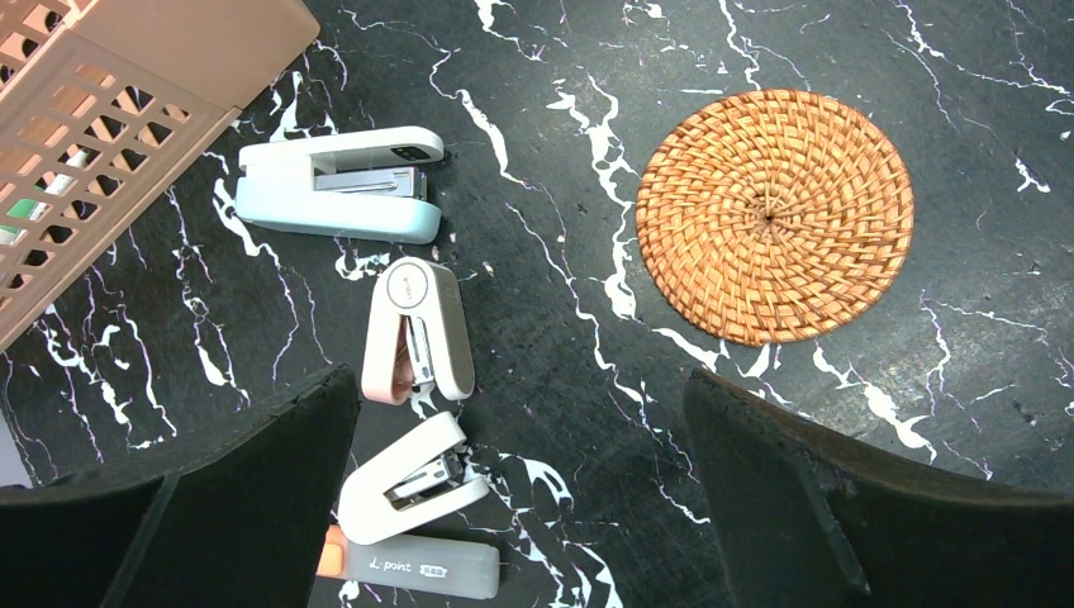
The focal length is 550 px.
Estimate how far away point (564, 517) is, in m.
0.24
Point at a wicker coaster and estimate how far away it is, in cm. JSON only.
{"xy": [777, 196], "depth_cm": 22.3}
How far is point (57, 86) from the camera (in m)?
0.23
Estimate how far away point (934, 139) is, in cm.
21.4
